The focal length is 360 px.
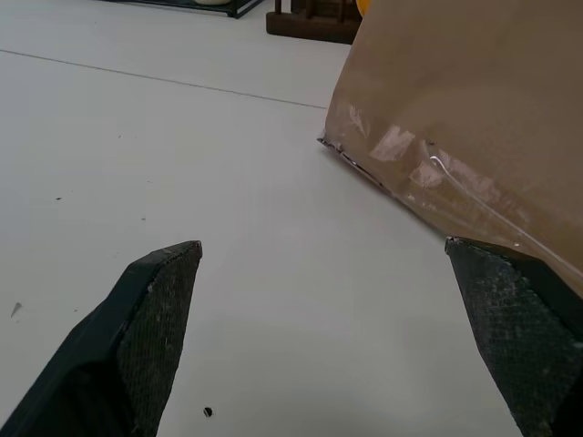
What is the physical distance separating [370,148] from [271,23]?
0.295m

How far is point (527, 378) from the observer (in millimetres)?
68

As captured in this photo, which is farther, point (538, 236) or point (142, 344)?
point (538, 236)

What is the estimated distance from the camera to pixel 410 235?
7.21 inches

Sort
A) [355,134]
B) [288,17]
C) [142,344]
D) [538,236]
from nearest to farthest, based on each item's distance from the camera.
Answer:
[142,344], [538,236], [355,134], [288,17]

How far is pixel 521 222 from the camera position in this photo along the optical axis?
147 mm

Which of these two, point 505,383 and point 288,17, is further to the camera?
point 288,17

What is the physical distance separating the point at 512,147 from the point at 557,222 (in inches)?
1.36

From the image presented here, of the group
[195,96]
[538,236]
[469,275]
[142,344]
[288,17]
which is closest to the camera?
[142,344]

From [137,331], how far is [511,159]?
0.505 ft

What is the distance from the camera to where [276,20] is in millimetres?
419

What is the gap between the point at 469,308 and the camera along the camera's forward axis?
0.297 feet

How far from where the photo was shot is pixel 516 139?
14.7 centimetres

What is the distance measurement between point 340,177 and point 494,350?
0.153m

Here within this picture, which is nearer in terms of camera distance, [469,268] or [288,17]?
[469,268]

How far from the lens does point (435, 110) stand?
173 millimetres

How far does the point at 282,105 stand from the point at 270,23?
19.4 cm

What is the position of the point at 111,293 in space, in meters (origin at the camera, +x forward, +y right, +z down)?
(0.069, -0.034, 0.015)

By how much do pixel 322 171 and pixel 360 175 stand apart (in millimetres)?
23

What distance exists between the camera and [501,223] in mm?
153

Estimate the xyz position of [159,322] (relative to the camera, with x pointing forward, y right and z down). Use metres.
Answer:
(0.073, -0.026, 0.022)

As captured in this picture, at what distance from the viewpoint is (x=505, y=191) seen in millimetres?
152

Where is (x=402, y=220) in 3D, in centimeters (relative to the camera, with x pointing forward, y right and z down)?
(19.2, 6.1, 0.2)
